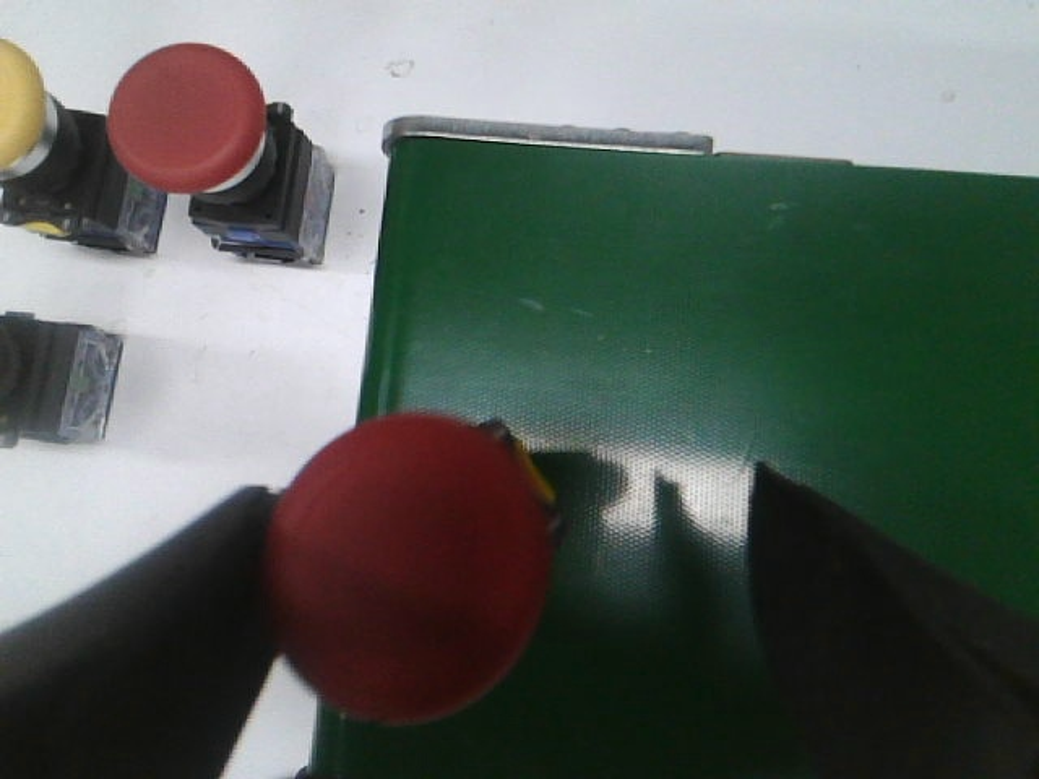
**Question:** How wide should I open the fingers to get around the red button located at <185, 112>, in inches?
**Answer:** Roughly 1.5 inches.

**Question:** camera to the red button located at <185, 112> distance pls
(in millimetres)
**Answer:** 196 millimetres from the camera.

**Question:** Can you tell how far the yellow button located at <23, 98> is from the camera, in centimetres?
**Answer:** Estimated at 20.0 centimetres.

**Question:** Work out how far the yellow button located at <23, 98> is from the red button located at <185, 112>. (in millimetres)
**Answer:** Straight line: 43 millimetres.

